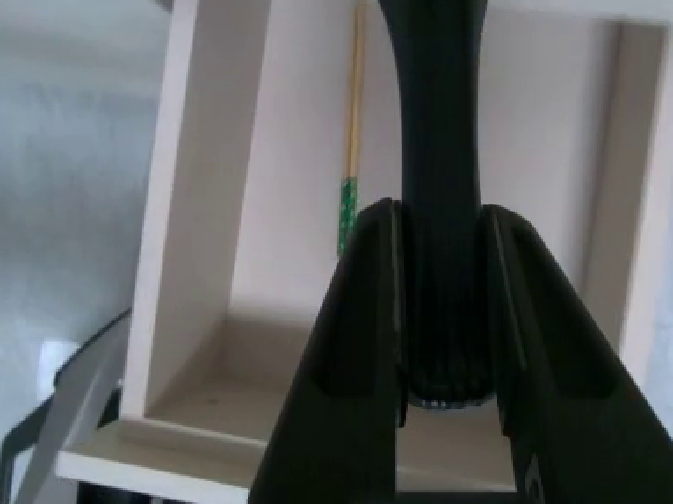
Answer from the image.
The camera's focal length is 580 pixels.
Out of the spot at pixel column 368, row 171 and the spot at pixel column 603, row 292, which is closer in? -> spot at pixel column 603, row 292
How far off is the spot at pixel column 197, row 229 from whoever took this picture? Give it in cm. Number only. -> 47.5
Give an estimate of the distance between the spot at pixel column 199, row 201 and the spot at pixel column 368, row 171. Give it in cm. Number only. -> 15.8
